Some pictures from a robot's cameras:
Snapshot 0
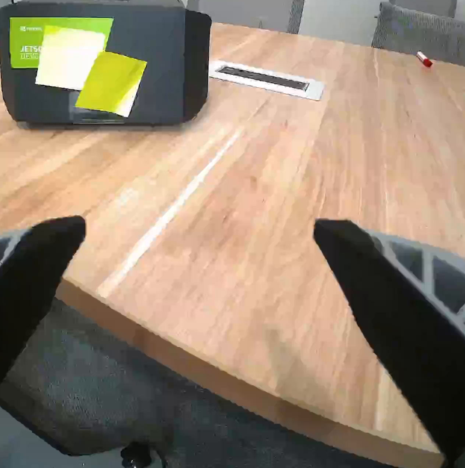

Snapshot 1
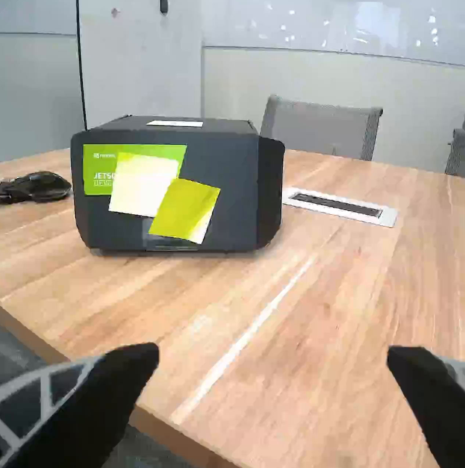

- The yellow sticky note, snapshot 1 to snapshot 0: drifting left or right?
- Left.
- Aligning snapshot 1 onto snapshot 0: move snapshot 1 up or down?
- Up.
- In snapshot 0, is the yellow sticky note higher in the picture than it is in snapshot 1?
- Yes.
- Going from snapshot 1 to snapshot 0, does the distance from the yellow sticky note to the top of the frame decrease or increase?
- Decrease.
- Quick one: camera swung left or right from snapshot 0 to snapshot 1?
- Left.
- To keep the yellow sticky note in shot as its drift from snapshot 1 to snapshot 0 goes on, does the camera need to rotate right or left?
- Left.
